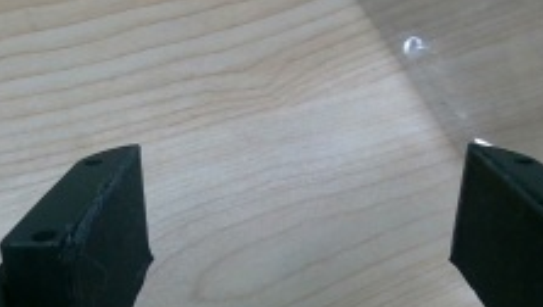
the point at (13, 305) distance to camera: 7.0 cm
the point at (402, 286) range from camera: 13.3 cm
range the point at (205, 42) to the point at (13, 305): 12.1 cm
distance camera to the point at (205, 42): 17.6 cm
